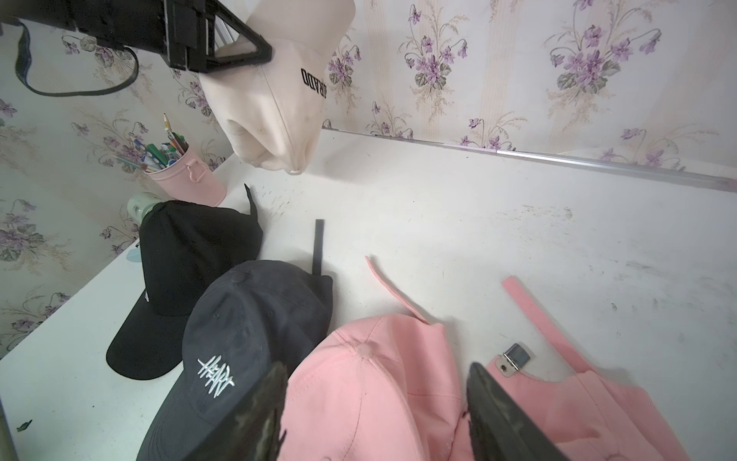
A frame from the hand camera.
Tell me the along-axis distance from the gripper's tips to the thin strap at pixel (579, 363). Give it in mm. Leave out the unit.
116
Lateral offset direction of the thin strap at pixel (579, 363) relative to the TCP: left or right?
right
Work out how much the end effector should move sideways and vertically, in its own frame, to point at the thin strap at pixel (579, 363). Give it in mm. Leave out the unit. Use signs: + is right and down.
[211, 143]
